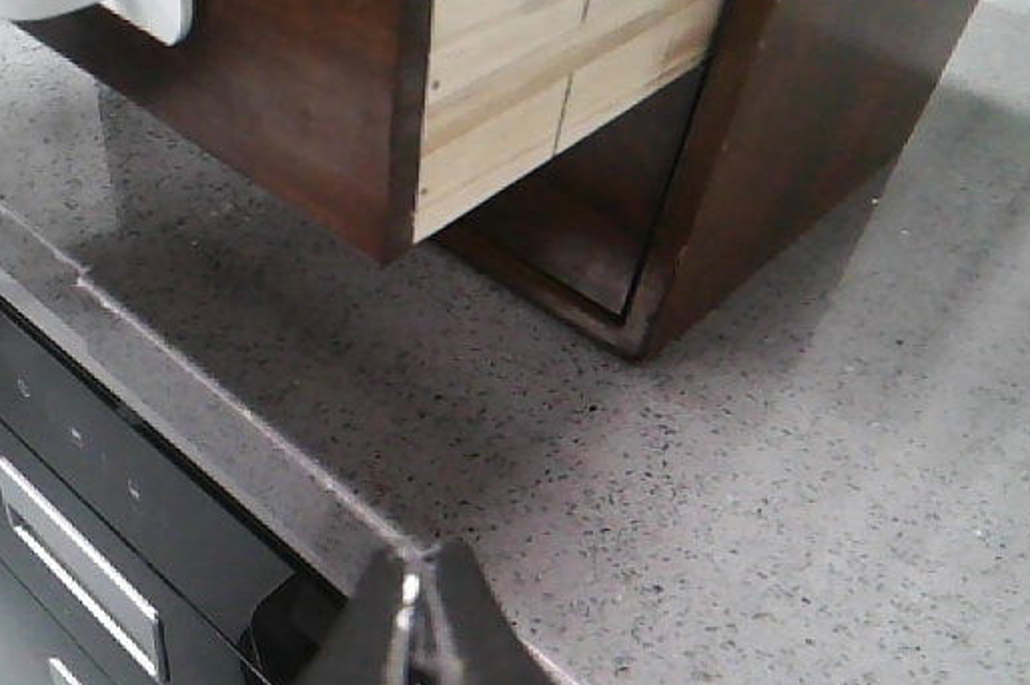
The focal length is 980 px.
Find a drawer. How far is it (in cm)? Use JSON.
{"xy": [389, 55], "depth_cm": 17.9}
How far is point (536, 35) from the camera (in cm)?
21.2
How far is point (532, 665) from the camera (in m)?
0.086
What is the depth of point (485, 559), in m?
0.292
